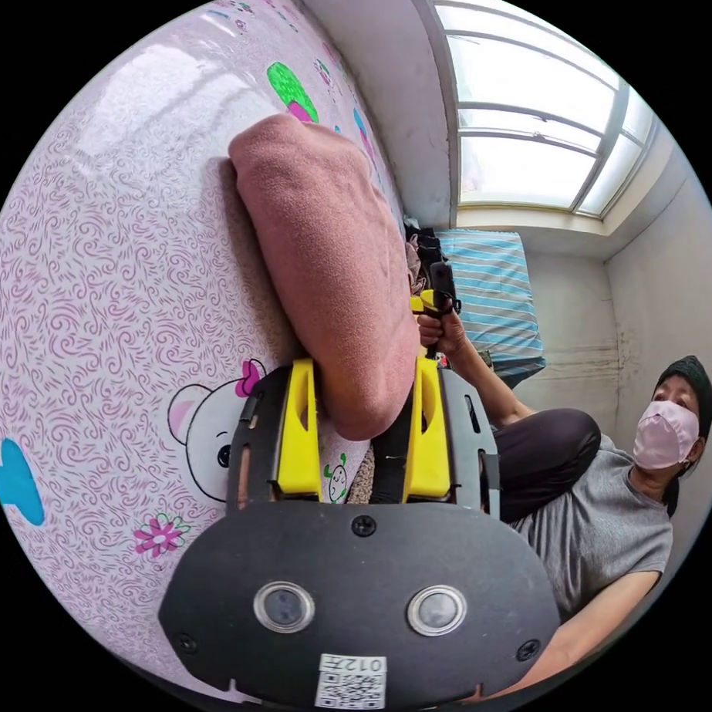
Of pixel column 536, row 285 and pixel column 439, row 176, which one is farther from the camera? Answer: pixel column 536, row 285
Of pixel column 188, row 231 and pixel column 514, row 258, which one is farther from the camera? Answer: pixel column 514, row 258
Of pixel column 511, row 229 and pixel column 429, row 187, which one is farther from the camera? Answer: pixel column 511, row 229
